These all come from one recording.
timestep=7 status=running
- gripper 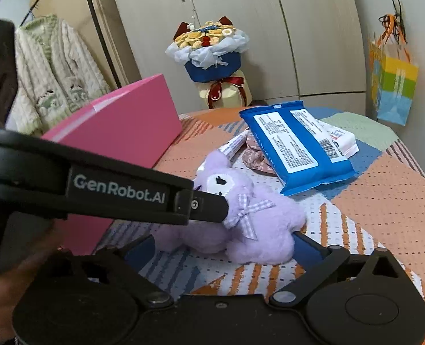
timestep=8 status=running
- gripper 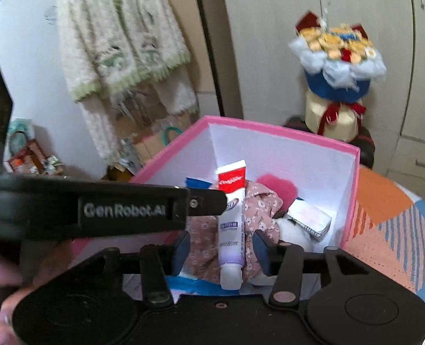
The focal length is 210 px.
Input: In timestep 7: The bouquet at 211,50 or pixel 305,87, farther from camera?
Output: Pixel 305,87.
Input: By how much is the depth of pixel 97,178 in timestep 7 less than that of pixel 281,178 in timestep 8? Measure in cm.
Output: 20.8 centimeters.
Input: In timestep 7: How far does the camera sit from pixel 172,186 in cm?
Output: 9.5 centimeters.
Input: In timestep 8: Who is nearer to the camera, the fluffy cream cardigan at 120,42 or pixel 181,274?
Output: Pixel 181,274.
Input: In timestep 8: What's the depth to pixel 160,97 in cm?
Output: 105.6 centimeters.
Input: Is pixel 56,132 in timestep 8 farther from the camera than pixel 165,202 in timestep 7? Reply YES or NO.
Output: YES.
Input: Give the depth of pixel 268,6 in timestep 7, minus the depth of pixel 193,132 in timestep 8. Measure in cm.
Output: 37.9 centimeters.
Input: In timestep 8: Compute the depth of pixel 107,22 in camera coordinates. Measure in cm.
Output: 59.6 centimeters.
